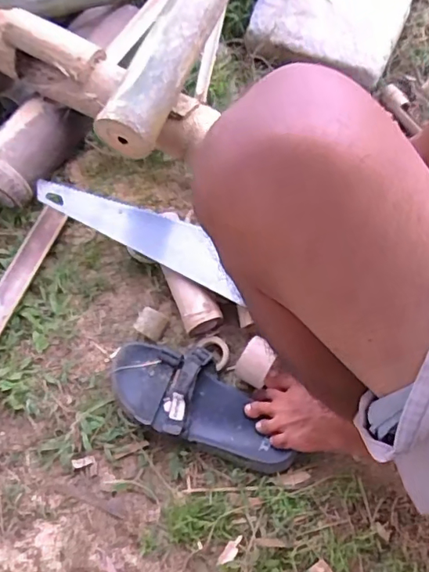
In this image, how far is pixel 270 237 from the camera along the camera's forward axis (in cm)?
26.1

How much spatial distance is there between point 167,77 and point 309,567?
0.66m

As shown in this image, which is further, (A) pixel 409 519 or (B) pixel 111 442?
(B) pixel 111 442

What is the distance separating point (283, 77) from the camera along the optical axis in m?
0.27

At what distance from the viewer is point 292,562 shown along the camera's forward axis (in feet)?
2.07

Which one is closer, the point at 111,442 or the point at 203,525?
the point at 203,525

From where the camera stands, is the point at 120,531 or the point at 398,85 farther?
the point at 398,85

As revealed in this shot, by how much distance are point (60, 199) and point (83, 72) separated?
0.19m

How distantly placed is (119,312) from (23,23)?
0.47m

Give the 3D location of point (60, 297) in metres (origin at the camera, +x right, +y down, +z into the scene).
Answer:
(-0.238, 0.019, 0.826)

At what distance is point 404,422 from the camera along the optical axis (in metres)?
0.30

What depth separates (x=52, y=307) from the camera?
0.82 m

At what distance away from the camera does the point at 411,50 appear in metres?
0.92

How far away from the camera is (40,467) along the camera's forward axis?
2.386ft

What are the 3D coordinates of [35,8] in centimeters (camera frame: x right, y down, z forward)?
(-31.1, -48.5, 95.5)

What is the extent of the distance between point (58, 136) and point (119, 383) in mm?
430

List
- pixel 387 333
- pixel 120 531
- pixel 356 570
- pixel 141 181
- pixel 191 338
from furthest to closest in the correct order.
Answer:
pixel 141 181 > pixel 191 338 > pixel 120 531 > pixel 356 570 > pixel 387 333

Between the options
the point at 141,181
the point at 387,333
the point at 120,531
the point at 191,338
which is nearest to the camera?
the point at 387,333

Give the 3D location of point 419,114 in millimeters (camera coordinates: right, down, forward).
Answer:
(357, -298, 899)

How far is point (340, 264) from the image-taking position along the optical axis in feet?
0.86

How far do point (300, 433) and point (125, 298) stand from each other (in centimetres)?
34.8

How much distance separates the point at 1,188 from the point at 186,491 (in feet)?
1.76

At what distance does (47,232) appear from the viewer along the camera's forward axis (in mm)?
878
